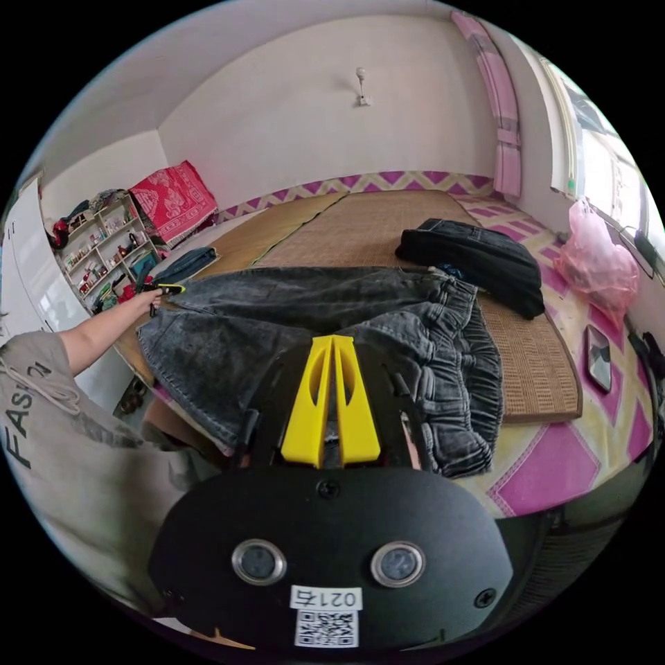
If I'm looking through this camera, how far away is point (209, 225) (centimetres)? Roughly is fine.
216 centimetres.

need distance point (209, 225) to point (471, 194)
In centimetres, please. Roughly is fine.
319 centimetres.

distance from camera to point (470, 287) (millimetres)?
362 millimetres.

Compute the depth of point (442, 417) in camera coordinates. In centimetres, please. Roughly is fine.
21 centimetres.

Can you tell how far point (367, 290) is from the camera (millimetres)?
423 millimetres.

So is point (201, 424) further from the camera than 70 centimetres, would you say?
No.

